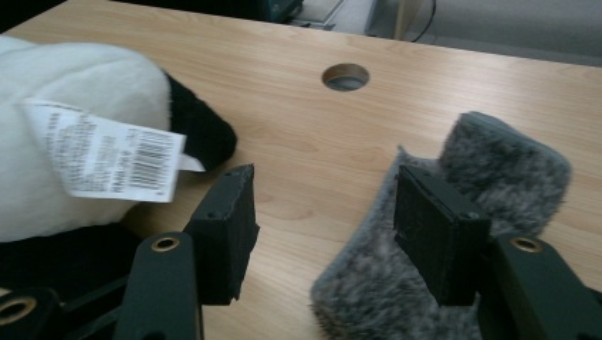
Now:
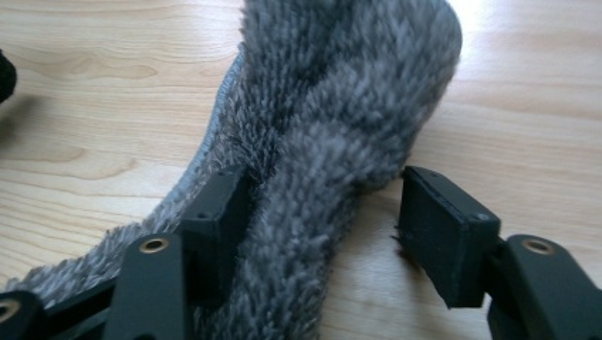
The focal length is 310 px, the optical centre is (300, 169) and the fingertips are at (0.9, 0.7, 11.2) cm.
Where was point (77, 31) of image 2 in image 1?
[249, 105]
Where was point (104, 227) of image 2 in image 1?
[297, 253]
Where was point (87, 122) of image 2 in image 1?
[270, 177]
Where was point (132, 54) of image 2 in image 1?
[296, 132]
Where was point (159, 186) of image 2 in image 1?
[332, 232]
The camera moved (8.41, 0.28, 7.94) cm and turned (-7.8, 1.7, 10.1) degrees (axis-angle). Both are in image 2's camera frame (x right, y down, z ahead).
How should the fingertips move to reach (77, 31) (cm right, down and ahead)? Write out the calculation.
Same point in image 1: (249, 105)
Lens distortion: small
Corrected for the turn = (249, 105) rotated by (7.8, -1.7, -10.1) degrees = (223, 71)
Parallax in x = 223 − 77 = 146 px
Pixels from centre = 223 − 300 = -77 px
Depth = (focal length × move right − pixels from centre × move ahead) / parallax = (310 × 8.41 − (-77) × 7.94) / 146 = (2607.1 − (-611.38)) / 146 = 3218.48 / 146 = 22.0 cm
Right of the camera ≈ -16.0 cm
Down from the camera ≈ -10.0 cm
Offset = (right, down, depth) − fingertips = (-16.0, -10.0, 22.0) − (0.9, 0.7, 11.2) = (-16.9, -10.7, 10.8) cm
Between the fingers? no
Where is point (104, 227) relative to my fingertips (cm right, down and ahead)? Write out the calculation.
Same point in image 1: (297, 253)
Lens distortion: small
Corrected for the turn = (297, 253) rotated by (7.8, -1.7, -10.1) degrees = (299, 209)
Parallax in x = 299 − 104 = 195 px
Pixels from centre = 299 − 300 = -1 px
Depth = (focal length × move right − pixels from centre × move ahead) / parallax = (310 × 8.41 − (-1) × 7.94) / 195 = (2607.1 − (-7.94)) / 195 = 2615.04 / 195 = 13.4 cm
Right of the camera = (x − centre x) × depth / focal length = (104 − 300) × 13.4 / 310 = -8.5 cm
Down from the camera = (y − centre y) × depth / focal length = (227 − 169) × 13.4 / 310 = 2.5 cm
Offset = (right, down, depth) − fingertips = (-8.5, 2.5, 13.4) − (0.9, 0.7, 11.2) = (-9.4, 1.8, 2.2) cm
Between the fingers? no
